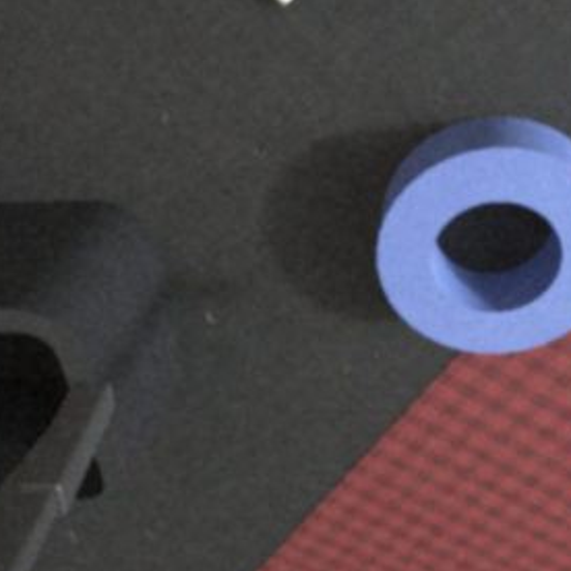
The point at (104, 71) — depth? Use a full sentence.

The range from the camera to the point at (104, 71) is 19.5 cm.

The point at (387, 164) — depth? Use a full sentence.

The range from the camera to the point at (387, 164) is 19.6 cm.

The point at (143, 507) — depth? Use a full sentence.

The range from the camera to the point at (143, 507) is 28.8 cm.

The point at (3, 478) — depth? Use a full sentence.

The range from the camera to the point at (3, 478) is 21.6 cm.

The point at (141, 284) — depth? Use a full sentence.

The range from the camera to the point at (141, 284) is 21.1 cm.

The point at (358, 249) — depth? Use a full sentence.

The range from the camera to the point at (358, 249) is 21.1 cm.

